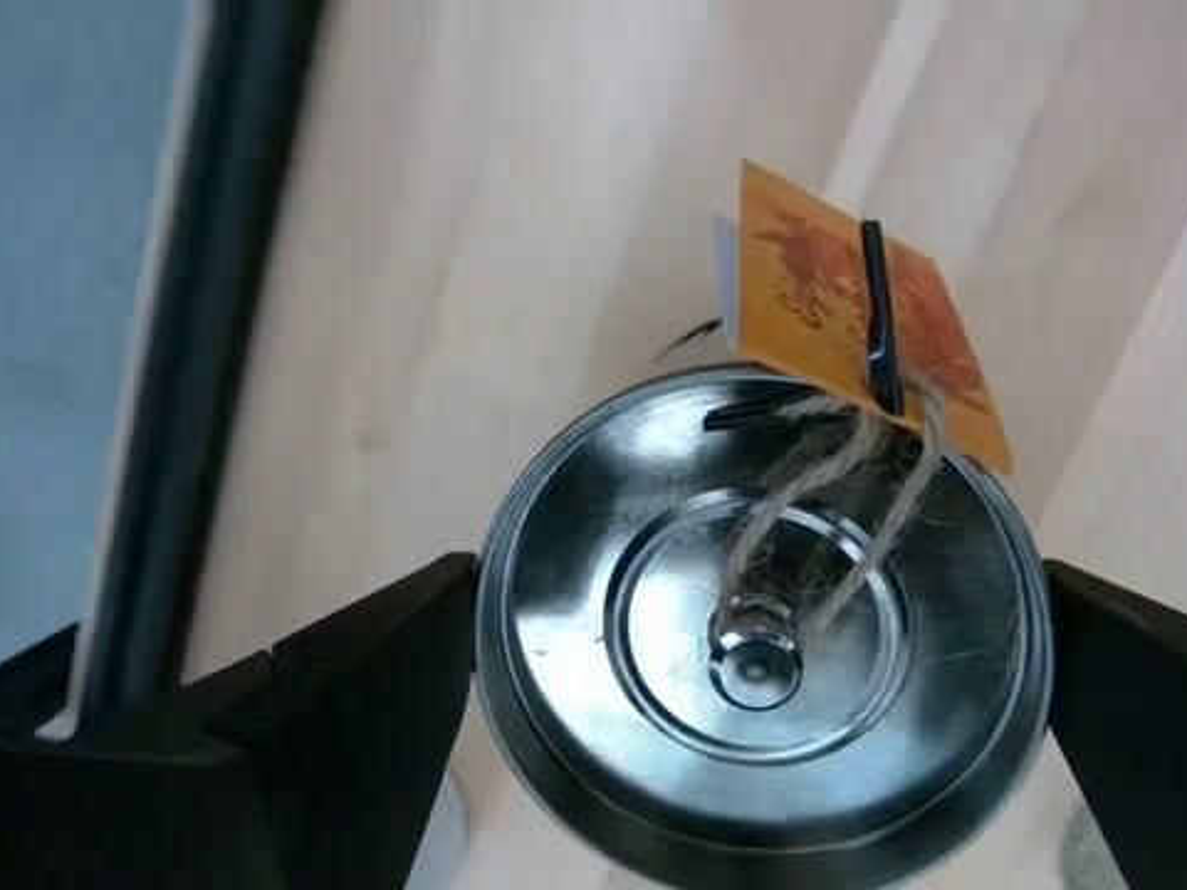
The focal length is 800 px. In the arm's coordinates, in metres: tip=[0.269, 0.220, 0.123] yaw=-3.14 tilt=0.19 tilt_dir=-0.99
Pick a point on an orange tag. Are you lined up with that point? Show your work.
Orange tag: pixel (802, 268)
Going straight down, the gripper lands at: (748, 592)
Offset right in the image ≈ 0.006 m
Offset up in the image ≈ 0.043 m
Image right, in the arm's axes = (cos(yaw), sin(yaw)) = (cos(-3.14), sin(-3.14)) = (-1.000, -0.002)
Image up, in the arm's axes = (-sin(yaw), cos(yaw)) = (0.002, -1.000)
Move = offset right * image right + offset up * image up = 0.006 * (-1.000, -0.002) + 0.043 * (0.002, -1.000) = (-0.006, -0.043) m
Goal = tip + move = (0.269, 0.220) + (-0.006, -0.043) = (0.263, 0.177) m
Distance to move = sqrt((-0.006)^2 + (-0.043)^2) = 0.043 m
Lined up (within 0.02 m)? 0.043 >= 0.02, so no
